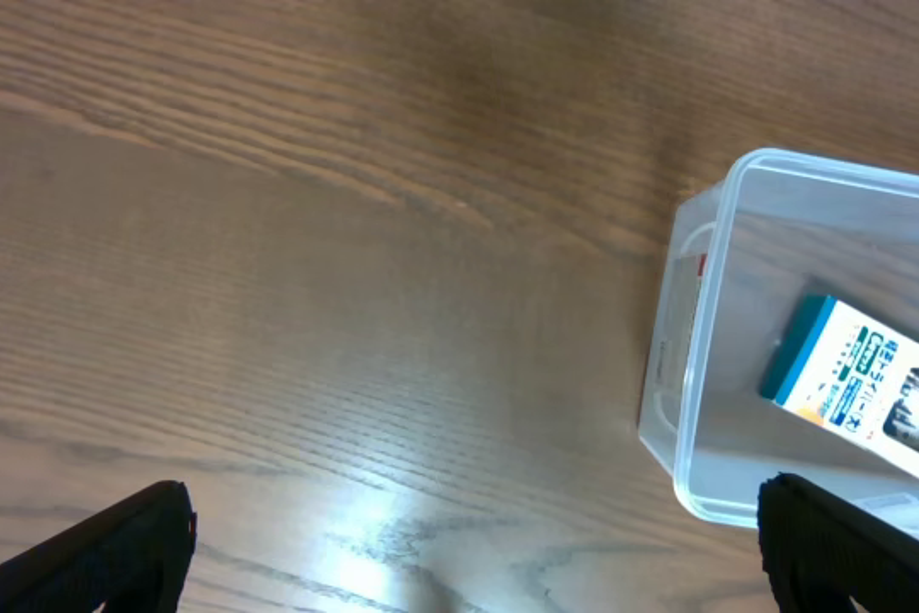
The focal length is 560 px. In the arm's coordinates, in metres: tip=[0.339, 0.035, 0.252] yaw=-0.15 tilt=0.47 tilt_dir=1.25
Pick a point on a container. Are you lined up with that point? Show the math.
Container: at (907, 244)
Going straight down, the gripper lands at: (457, 359)
Offset right in the picture ≈ 0.309 m
Offset up in the picture ≈ 0.081 m
Picture right, in the arm's axes = (cos(yaw), sin(yaw)) = (cos(-0.15), sin(-0.15)) = (0.989, -0.149)
Picture up, in the arm's axes = (-sin(yaw), cos(yaw)) = (0.149, 0.989)
Move = offset right × picture right + offset up × picture up = 0.309 × (0.989, -0.149) + 0.081 × (0.149, 0.989) = (0.318, 0.034) m
Goal = tip + move = (0.339, 0.035) + (0.318, 0.034) = (0.657, 0.069) m
Distance to move = √(0.318² + 0.034²) = 0.320 m
Lined up (within 0.02 m)? 0.320 ≥ 0.02, so no
